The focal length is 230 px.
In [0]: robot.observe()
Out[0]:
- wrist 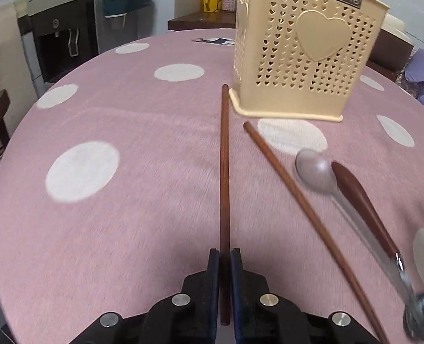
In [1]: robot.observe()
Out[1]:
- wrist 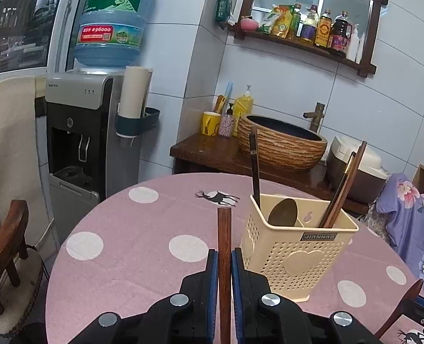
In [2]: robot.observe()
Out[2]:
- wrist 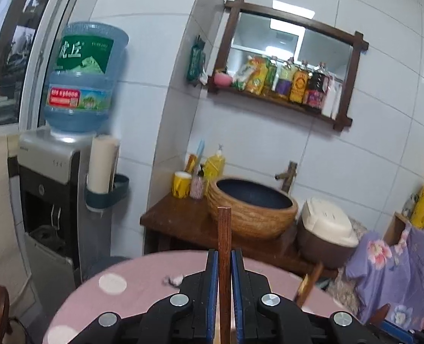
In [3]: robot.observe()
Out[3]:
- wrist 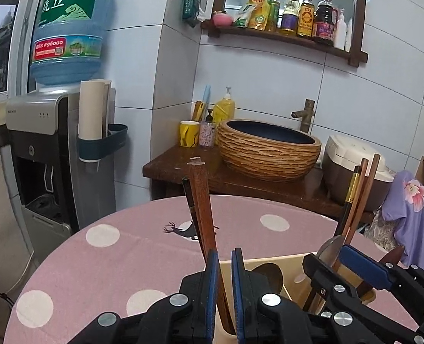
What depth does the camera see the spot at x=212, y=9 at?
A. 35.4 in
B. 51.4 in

A

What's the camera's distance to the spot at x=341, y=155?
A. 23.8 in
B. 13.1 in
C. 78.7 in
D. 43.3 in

A

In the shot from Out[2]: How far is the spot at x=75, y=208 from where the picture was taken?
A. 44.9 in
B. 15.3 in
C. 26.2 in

C

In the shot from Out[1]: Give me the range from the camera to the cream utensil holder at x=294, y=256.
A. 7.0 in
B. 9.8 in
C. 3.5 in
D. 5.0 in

B

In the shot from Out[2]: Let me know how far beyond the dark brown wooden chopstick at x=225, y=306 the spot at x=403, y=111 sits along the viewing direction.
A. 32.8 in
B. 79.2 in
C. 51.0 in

A

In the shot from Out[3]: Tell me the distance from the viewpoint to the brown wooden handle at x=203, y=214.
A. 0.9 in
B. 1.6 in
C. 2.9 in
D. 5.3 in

D

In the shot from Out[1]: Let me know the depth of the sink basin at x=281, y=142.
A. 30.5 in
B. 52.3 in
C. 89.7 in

A

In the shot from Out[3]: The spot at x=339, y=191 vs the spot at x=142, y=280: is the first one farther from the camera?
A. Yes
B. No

A

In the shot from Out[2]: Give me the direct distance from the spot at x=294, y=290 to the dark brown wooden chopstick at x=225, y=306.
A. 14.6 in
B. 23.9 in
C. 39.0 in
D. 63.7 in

B

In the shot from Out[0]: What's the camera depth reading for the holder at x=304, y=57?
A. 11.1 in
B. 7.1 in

B

